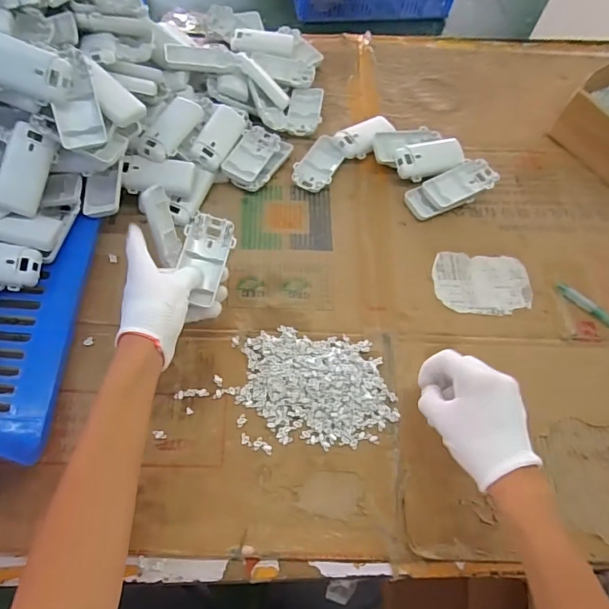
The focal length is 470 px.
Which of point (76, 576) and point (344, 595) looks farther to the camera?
point (344, 595)

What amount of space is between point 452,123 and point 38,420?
2.162ft

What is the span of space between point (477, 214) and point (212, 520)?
48.8cm

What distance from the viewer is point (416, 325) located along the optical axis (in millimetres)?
551

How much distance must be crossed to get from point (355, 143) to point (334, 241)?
0.473 feet

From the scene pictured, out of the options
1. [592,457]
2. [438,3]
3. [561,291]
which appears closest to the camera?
[592,457]

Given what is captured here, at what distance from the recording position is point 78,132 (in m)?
0.48

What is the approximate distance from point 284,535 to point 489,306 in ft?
1.13

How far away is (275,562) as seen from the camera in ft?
1.40

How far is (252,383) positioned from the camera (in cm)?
49.6

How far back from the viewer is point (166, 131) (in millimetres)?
575

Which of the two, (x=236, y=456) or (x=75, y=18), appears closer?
(x=236, y=456)

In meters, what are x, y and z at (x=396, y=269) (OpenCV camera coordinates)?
(0.110, -0.041, 0.585)

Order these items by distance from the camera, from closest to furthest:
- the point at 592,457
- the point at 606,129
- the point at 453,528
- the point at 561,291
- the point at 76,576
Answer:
the point at 76,576 → the point at 453,528 → the point at 592,457 → the point at 561,291 → the point at 606,129

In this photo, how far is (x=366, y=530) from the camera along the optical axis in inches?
17.52

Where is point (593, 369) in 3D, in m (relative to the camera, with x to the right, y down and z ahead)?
(0.313, 0.072, 0.536)

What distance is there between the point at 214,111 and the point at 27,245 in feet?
0.95

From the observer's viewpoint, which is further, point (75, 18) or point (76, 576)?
point (75, 18)

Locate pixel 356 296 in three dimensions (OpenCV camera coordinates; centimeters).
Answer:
(5.9, -0.8, 55.7)

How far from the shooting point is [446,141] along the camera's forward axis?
645mm

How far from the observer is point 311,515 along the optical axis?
446mm

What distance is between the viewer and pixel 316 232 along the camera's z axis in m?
0.60

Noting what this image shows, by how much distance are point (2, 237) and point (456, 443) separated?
49.5 centimetres
